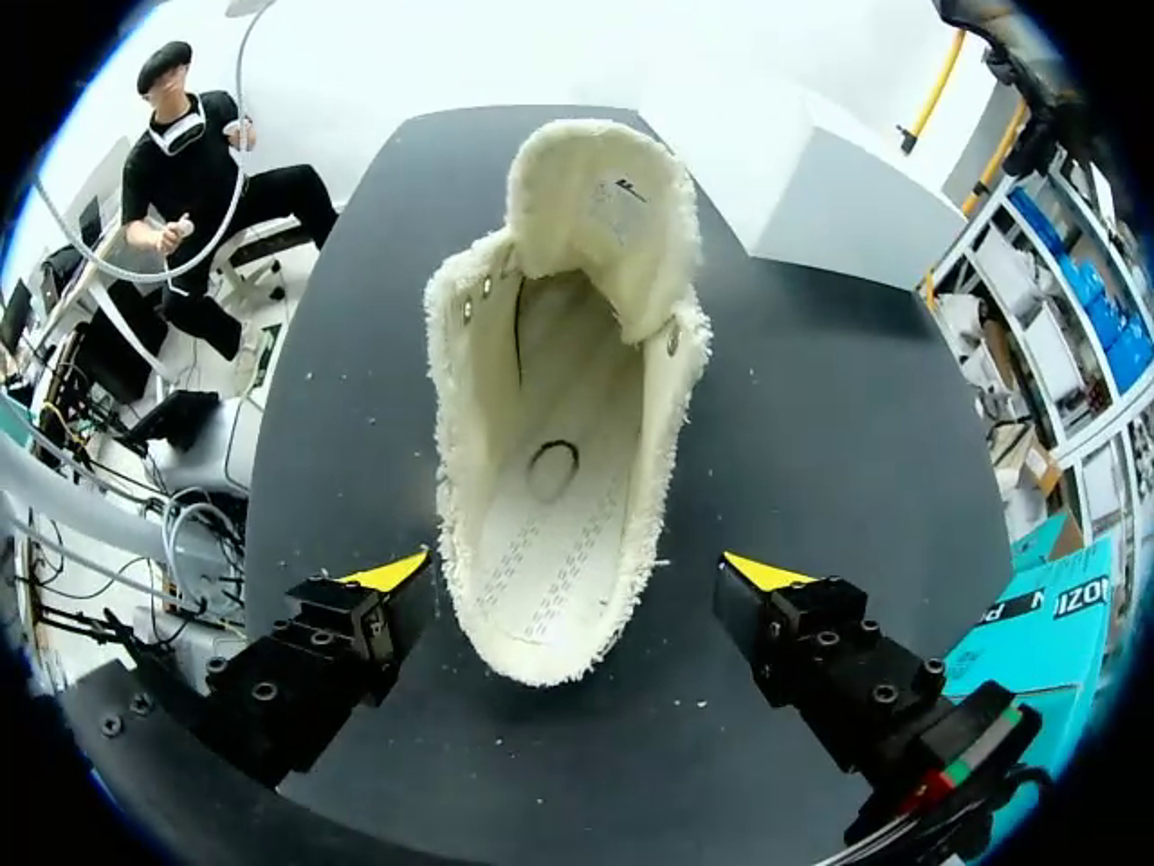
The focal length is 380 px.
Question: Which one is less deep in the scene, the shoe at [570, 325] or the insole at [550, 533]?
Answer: the insole

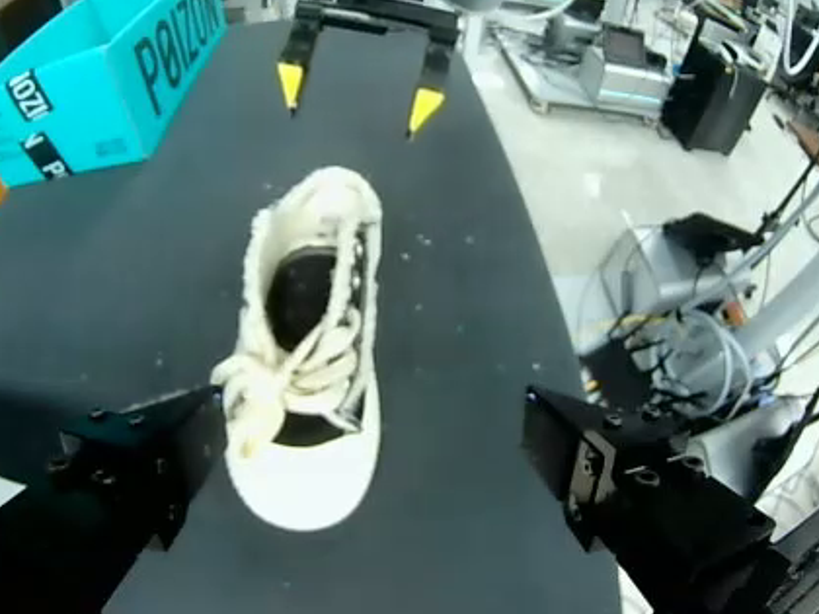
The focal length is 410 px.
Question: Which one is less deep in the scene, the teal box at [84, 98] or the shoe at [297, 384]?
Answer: the shoe

